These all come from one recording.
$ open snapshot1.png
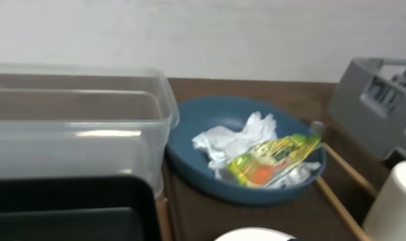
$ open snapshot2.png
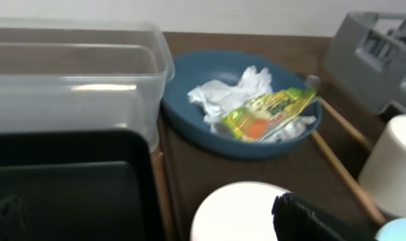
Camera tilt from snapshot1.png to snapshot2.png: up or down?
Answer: down
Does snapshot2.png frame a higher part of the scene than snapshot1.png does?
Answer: no
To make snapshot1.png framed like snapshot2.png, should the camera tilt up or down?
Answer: down
